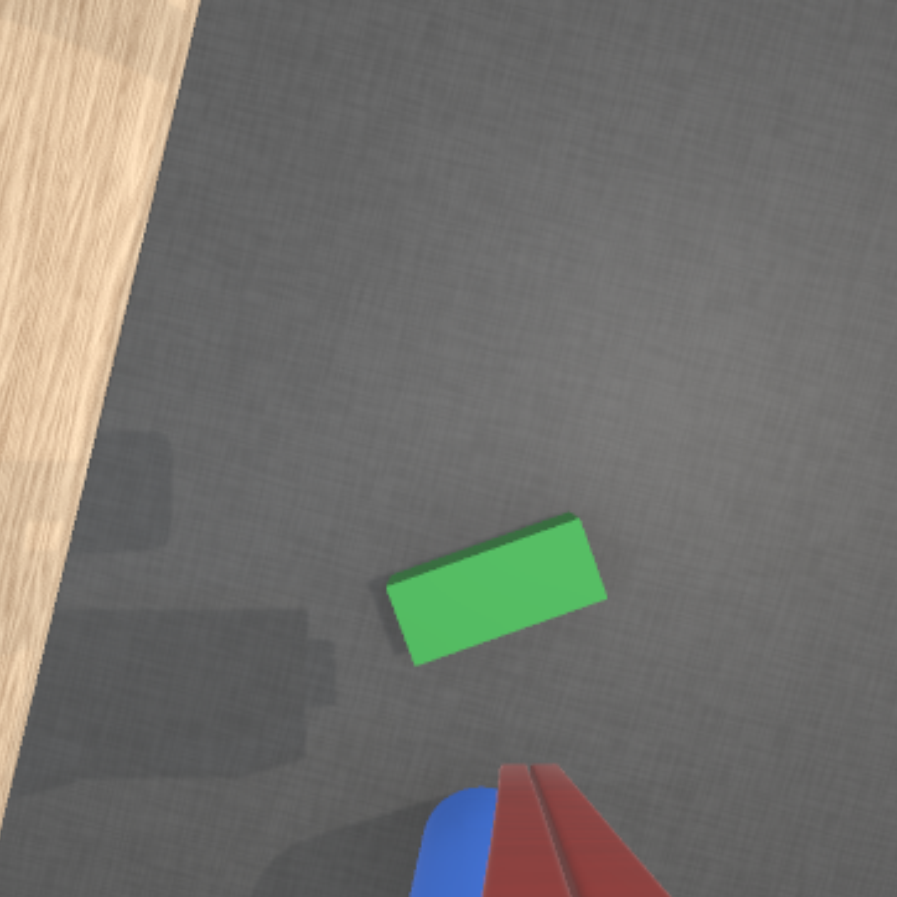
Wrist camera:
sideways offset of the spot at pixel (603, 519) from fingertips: Right 0.046 m
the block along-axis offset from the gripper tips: 0.110 m
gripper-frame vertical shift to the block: Up 0.014 m
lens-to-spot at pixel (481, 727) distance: 0.247 m
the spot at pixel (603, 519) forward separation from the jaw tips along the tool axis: 0.128 m
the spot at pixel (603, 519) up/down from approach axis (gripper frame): Up 0.038 m
